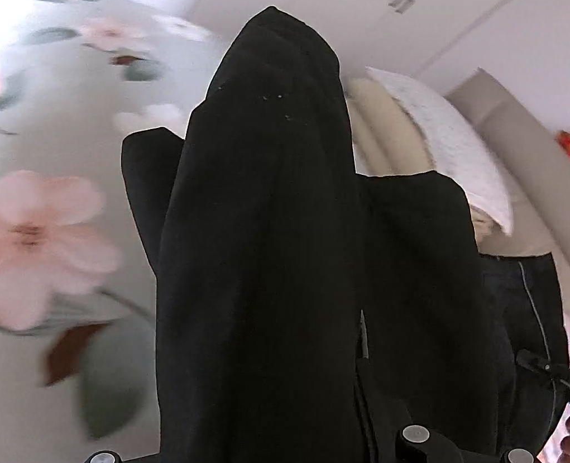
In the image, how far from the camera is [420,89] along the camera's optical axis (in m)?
1.00

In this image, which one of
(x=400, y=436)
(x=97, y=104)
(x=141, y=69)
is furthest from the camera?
(x=141, y=69)

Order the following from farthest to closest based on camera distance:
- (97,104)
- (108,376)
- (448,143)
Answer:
(448,143), (97,104), (108,376)

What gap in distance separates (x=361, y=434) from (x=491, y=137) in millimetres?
1413

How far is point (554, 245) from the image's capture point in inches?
34.55

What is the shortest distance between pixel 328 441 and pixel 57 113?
514 millimetres

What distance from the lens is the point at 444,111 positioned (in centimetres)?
93.6

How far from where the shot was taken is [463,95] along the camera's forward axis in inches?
50.58

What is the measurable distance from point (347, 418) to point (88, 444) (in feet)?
0.89

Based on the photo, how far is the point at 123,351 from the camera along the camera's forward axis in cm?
29.6

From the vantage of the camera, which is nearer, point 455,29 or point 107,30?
point 107,30

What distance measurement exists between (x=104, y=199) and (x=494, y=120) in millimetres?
1385

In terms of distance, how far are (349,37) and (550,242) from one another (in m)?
1.39

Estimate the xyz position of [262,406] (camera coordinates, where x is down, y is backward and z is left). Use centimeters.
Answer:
(4.0, -7.1, 0.6)

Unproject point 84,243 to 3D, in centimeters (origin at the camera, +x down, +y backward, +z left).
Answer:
(0.7, -31.9, 21.3)

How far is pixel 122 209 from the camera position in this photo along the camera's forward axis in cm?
37.7

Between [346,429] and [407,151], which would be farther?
[407,151]

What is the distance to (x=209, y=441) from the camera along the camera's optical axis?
64 millimetres

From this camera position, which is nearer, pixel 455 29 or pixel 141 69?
pixel 141 69

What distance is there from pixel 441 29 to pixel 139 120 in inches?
70.58

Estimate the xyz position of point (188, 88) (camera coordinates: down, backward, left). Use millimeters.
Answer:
(-298, -647, 202)

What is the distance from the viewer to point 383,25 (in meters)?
1.55

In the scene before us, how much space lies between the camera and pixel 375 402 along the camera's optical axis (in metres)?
0.08
